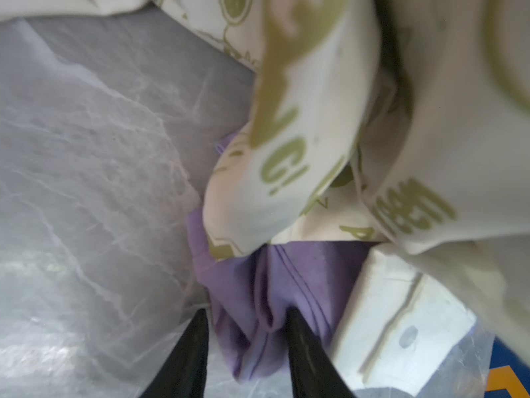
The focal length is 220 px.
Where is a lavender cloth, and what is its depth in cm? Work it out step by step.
Pixel: (300, 274)
Edges: (249, 380), (276, 245)
Size in pixels = √((276 − 249)² + (380 − 245)²) = 138 px
True size ≈ 5.8 cm
Distance from the camera = focal length × true size / size in pixels = 220 × 5.8 / 138 = 9.2 cm
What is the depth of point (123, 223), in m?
0.088
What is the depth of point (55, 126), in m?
0.077
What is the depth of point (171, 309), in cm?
9.8
